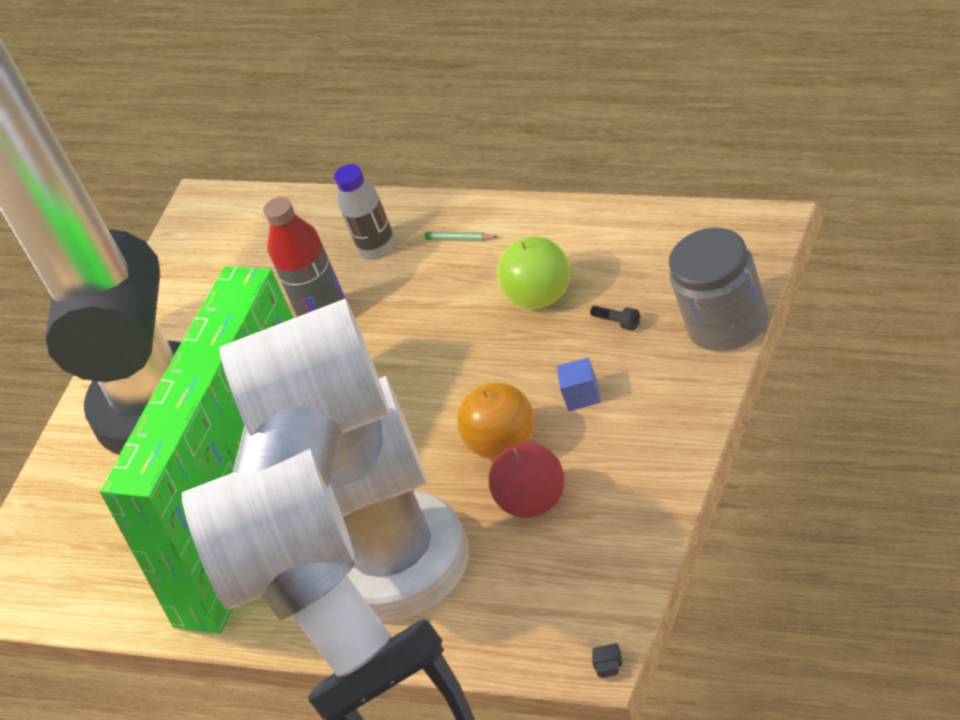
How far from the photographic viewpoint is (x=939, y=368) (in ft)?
14.042

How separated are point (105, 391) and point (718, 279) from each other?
26.11 inches

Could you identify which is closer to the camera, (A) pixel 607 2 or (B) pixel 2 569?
(B) pixel 2 569

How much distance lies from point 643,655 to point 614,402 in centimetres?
33.4

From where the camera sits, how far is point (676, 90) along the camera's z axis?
4838mm

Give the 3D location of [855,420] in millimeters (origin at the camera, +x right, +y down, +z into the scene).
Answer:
(506, 81, 4256)

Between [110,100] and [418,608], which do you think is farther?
[110,100]

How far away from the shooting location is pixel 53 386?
476.1cm

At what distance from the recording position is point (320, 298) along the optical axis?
3.321 meters

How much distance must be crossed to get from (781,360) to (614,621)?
4.784 feet

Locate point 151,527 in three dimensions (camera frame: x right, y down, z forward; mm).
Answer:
(-311, 159, 2994)

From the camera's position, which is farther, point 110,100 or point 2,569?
point 110,100

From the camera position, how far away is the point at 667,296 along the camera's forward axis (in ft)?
10.672

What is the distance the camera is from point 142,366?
10.573ft

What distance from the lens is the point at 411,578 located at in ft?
9.934

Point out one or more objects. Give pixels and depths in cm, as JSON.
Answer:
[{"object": "plug", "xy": [607, 660], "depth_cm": 291.8}, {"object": "jar", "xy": [718, 289], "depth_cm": 311.3}]

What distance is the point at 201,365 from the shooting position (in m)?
3.063

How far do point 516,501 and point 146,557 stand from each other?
36.0 cm
